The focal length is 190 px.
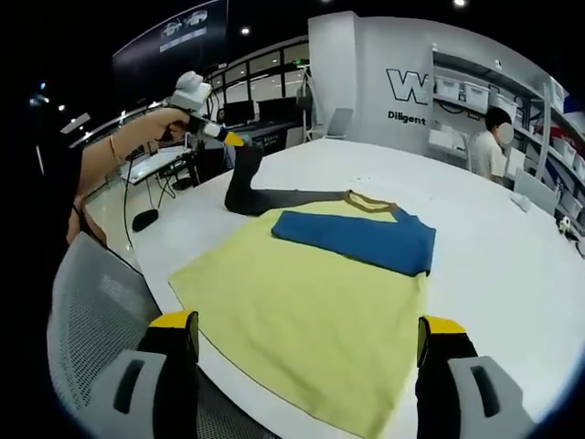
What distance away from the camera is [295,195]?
481 mm

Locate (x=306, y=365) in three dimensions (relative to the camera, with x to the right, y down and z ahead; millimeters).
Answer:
(4, 146, 169)

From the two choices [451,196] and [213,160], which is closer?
[451,196]

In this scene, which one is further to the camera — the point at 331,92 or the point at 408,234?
the point at 331,92

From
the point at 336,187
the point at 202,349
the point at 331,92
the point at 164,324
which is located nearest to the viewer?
the point at 164,324

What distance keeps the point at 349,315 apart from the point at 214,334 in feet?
0.567

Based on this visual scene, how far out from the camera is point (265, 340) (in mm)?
195

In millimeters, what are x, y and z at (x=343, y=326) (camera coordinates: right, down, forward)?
(48, 117, 205)

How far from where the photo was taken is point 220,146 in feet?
7.236

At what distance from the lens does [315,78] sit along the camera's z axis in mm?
2020

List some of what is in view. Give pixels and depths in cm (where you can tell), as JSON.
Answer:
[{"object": "white bench", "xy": [494, 265]}, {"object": "dark grey sleeve", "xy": [251, 194]}, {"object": "garment", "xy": [311, 293], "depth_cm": 24.9}]

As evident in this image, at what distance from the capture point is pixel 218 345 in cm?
18.7

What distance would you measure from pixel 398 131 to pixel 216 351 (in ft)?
9.205

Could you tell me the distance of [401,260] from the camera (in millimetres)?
280

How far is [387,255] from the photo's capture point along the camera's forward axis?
291 mm

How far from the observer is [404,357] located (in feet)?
0.527

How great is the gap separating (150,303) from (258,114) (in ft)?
13.096

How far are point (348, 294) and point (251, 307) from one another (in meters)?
0.130
